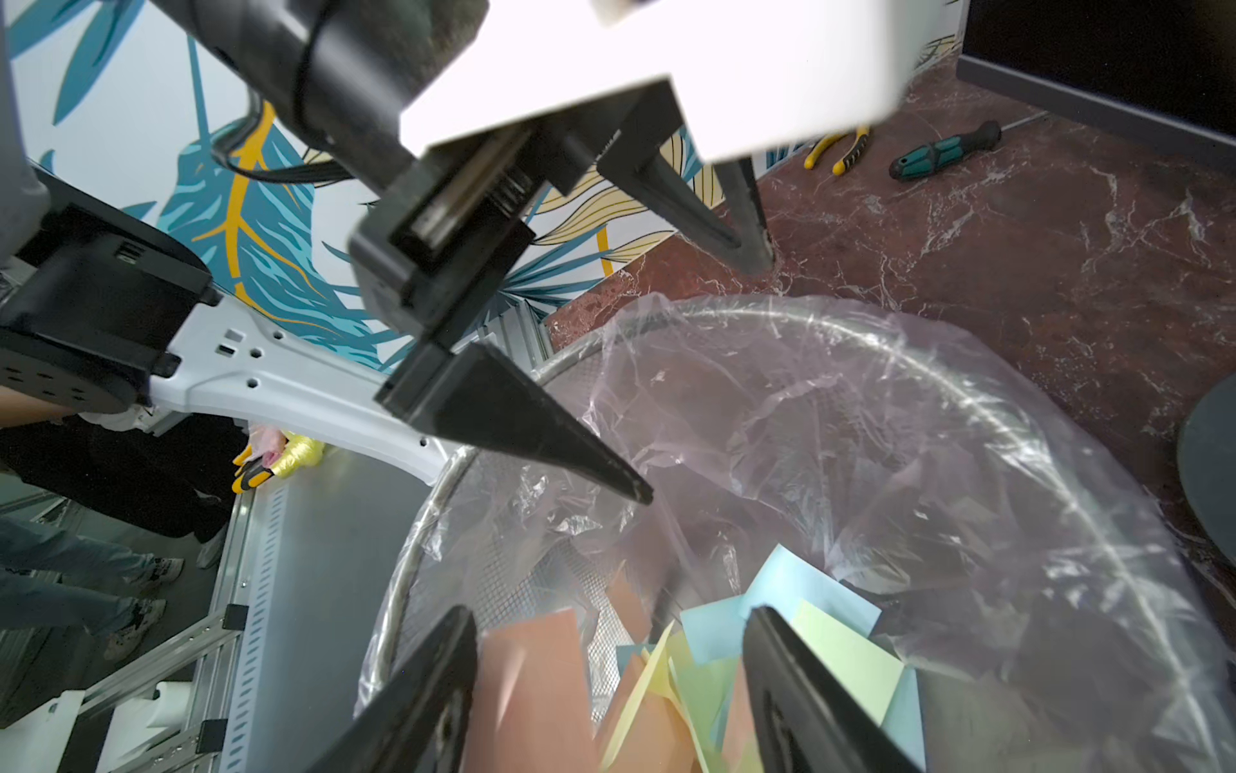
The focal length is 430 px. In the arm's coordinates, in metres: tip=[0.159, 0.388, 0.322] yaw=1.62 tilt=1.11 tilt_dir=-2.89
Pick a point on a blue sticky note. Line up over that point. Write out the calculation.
Blue sticky note: at (903, 720)
Where the gripper would land: (764, 684)
Gap right in the image ≈ 0.074 m
Gap up in the image ≈ -0.019 m
Image right, in the arm's axes = (cos(yaw), sin(yaw)) = (cos(1.62), sin(1.62)) = (-0.049, 0.999)
Image up, in the arm's axes = (-sin(yaw), cos(yaw)) = (-0.999, -0.049)
Move = gap right * image right + gap up * image up = 0.074 * (-0.049, 0.999) + (-0.019) * (-0.999, -0.049) = (0.015, 0.075) m
New position = tip + move = (0.159, 0.388) + (0.015, 0.075) = (0.174, 0.463) m
Distance to move = sqrt(0.015^2 + 0.075^2) = 0.076 m
Lined up before moving (within 0.02 m)? 0.076 >= 0.02, so no
